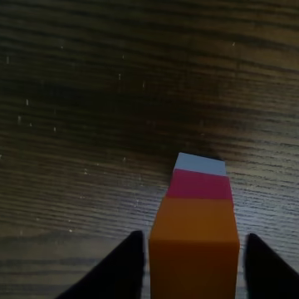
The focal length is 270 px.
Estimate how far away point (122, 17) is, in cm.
13.1
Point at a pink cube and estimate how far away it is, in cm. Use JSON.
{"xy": [198, 184], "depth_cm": 11.3}
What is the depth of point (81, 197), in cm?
16.2
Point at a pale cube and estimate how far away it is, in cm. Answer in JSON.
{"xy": [200, 163], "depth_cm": 13.9}
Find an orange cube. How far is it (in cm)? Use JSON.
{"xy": [193, 241], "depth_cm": 7.6}
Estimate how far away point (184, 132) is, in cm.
14.6
